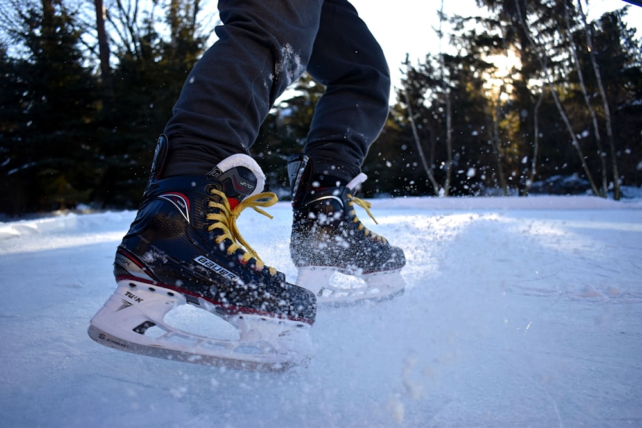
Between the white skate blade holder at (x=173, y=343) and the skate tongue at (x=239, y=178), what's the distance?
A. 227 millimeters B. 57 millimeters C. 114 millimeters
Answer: A
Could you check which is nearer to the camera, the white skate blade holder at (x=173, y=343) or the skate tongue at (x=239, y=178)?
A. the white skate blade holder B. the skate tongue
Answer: A
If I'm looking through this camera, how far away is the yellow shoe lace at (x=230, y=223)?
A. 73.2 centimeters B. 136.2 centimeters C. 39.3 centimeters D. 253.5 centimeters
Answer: A
